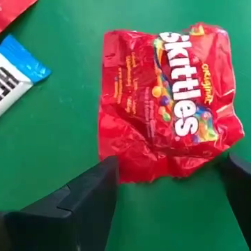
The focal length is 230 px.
**Work out how far the red candy packet @ x=170, y=97 is from the camera's viewpoint.**
4 in

**Does the red candy packet @ x=170, y=97 measure wider than 1 in across?**
yes

